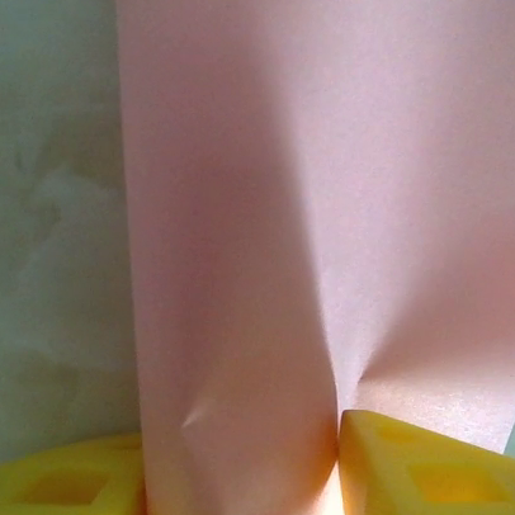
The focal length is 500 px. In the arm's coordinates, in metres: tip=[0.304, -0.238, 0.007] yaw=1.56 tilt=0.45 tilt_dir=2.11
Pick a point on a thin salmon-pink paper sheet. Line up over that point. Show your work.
Thin salmon-pink paper sheet: at (341, 107)
Spot straight below the gripper: (257, 433)
Gap right in the picture ≈ 0.011 m
Gap up in the picture ≈ 0.059 m
Picture right, in the arm's axes = (cos(yaw), sin(yaw)) = (cos(1.56), sin(1.56)) = (0.011, 1.000)
Picture up, in the arm's axes = (-sin(yaw), cos(yaw)) = (-1.000, 0.011)
Move = gap right * picture right + gap up * picture up = 0.011 * (0.011, 1.000) + 0.059 * (-1.000, 0.011) = (-0.059, 0.012) m
Goal = tip + move = (0.304, -0.238) + (-0.059, 0.012) = (0.245, -0.226) m
Distance to move = sqrt((-0.059)^2 + 0.012^2) = 0.060 m
Lined up before moving (within 0.02 m)? 0.060 >= 0.02, so no
